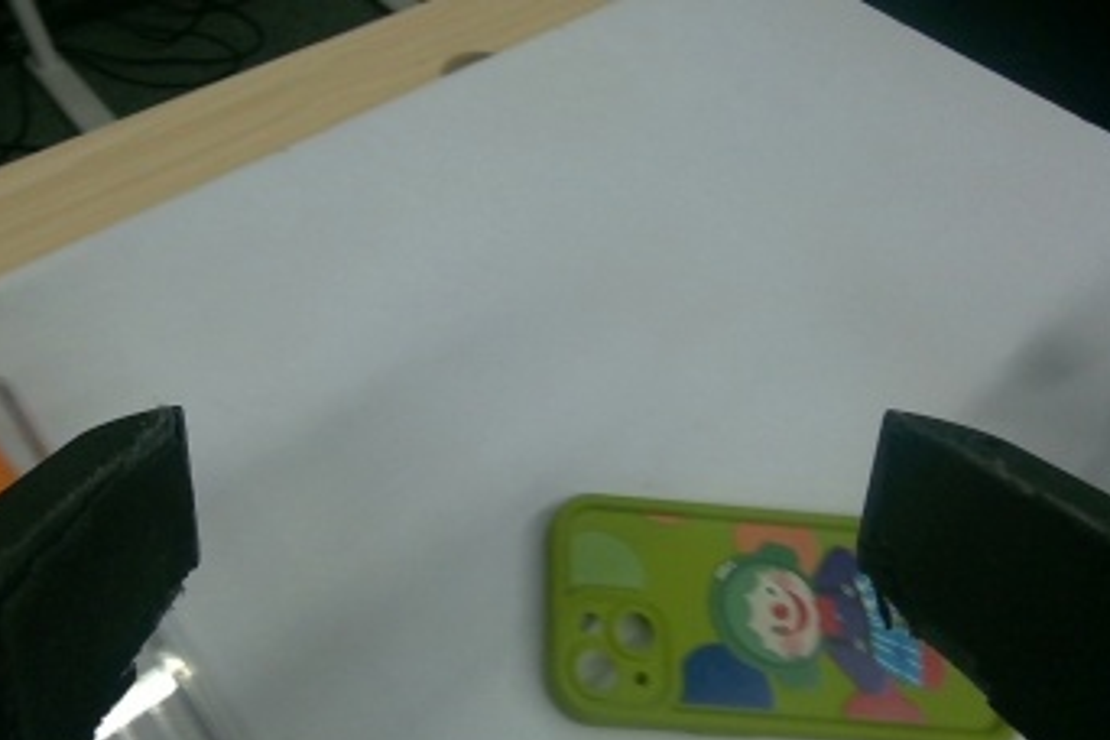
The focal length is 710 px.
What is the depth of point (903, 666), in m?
0.228
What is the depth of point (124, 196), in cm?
36.4
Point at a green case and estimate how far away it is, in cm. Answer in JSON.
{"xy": [725, 631], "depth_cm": 23.1}
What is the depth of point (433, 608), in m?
0.240
